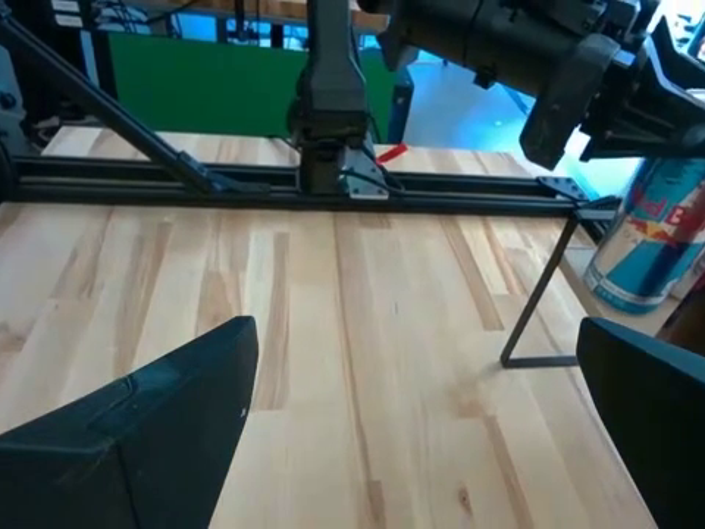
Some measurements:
Relative to the camera, pixel (693,91) sits at a depth of 25.7 cm.
In this photo, of pixel (513,137) and pixel (13,244), the more distant one is pixel (513,137).
Pixel (290,234) has a depth from the camera of 57.6 cm.
The range from the camera to pixel (466,369) is 44.7 cm.
